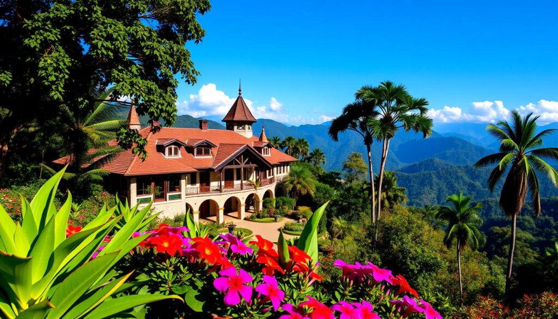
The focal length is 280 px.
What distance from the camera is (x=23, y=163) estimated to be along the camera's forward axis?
15.2m

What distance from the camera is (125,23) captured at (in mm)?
10938

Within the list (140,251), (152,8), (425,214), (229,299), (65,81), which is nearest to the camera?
(229,299)

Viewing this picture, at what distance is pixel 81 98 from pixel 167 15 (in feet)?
18.3

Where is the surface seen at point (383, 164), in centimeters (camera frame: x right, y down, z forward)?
(650, 31, 1733)

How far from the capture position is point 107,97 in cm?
1447

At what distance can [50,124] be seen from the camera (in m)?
13.6

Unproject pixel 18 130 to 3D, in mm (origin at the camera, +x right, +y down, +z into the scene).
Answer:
(-11056, -1248, 11797)

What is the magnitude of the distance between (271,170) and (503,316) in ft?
87.6

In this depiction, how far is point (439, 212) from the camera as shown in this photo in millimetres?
20031

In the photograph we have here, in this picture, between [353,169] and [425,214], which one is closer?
[425,214]

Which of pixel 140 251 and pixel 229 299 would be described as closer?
pixel 229 299

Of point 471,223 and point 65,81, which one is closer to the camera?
point 65,81

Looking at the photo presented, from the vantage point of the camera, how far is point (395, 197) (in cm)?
3281

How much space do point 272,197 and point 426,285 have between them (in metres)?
20.6

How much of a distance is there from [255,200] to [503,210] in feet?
65.7

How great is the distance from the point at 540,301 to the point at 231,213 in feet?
82.0

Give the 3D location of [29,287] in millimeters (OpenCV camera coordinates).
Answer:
(-1279, 655, 1424)

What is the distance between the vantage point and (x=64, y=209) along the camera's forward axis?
2.05 metres

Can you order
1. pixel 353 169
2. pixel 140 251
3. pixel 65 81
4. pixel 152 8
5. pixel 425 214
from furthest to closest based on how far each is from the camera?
pixel 353 169
pixel 425 214
pixel 152 8
pixel 65 81
pixel 140 251

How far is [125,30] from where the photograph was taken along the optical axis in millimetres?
10234

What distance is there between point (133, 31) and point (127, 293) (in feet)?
35.6

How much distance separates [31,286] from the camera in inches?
56.5
